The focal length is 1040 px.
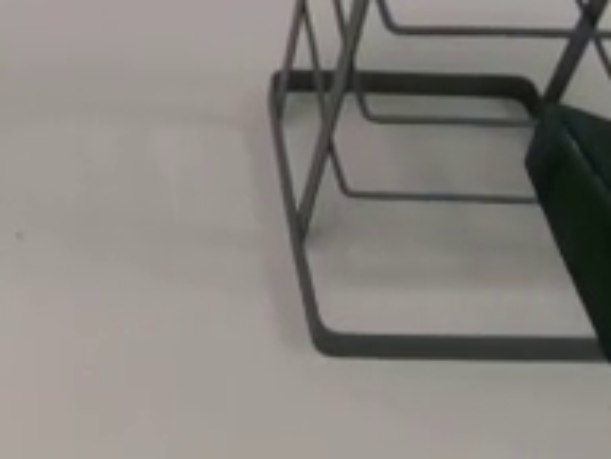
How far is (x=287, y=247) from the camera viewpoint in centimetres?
38.4

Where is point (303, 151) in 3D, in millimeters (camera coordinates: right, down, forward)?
(-3, -31, 424)

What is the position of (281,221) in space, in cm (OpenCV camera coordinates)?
(-1.1, -0.3, 39.4)

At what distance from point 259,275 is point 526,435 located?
0.327ft

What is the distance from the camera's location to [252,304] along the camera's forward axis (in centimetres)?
36.2

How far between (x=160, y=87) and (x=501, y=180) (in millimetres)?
143

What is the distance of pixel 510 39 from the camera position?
1.658ft

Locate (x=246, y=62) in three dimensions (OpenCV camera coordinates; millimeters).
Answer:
(-28, -74, 466)

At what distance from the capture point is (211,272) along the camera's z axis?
0.368 m

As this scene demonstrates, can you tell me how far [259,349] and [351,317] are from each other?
0.036 metres

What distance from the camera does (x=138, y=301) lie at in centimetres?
35.2

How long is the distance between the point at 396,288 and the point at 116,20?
0.633 ft

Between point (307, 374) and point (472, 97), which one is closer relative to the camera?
point (307, 374)

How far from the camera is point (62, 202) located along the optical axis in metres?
0.381

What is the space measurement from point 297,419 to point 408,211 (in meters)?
0.109

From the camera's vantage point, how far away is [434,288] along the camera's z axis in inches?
14.99

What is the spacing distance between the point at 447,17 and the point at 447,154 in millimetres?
106

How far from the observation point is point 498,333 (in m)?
0.371

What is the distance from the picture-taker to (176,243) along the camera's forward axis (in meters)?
0.376
